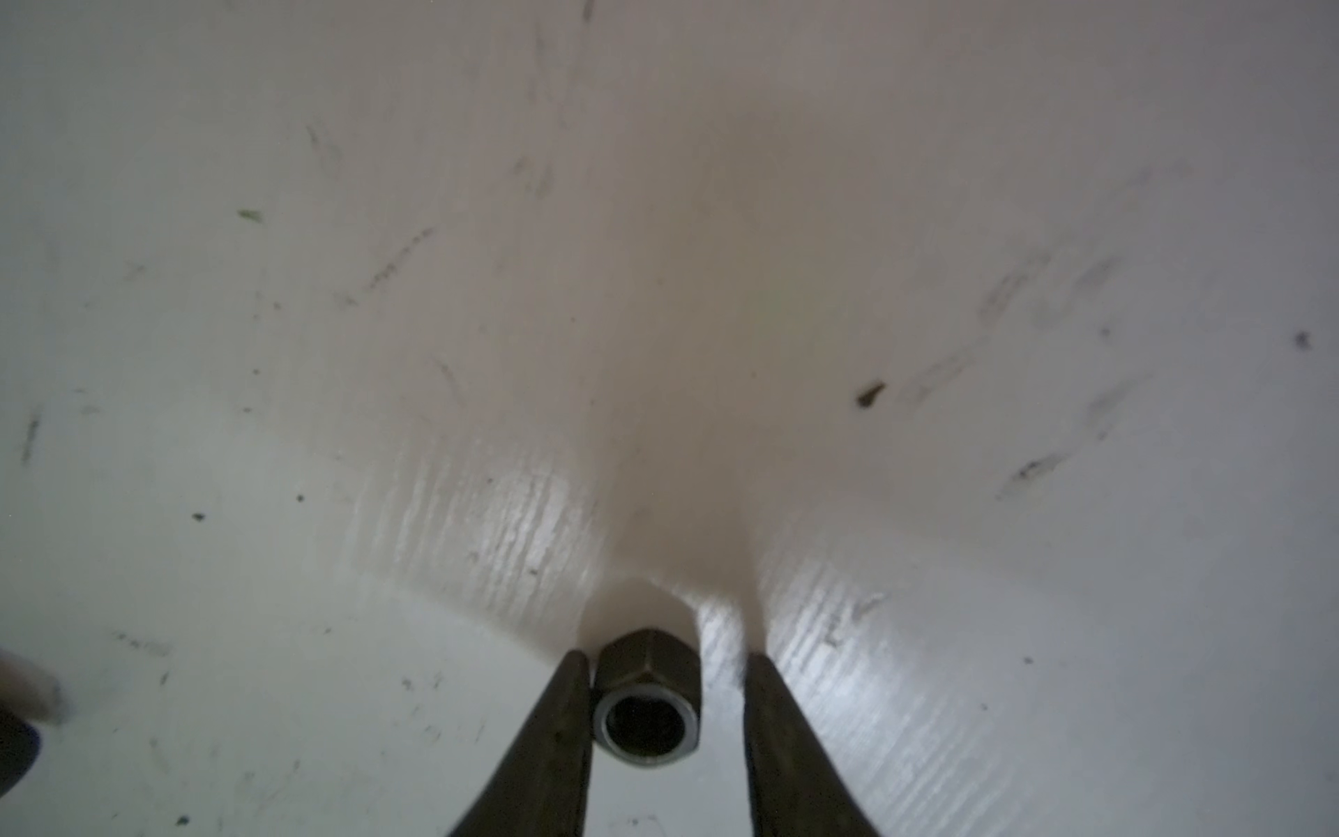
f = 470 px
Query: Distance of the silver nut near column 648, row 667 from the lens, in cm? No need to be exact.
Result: Looks like 9 cm.
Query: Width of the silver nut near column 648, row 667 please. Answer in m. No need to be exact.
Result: Something like 0.02 m.
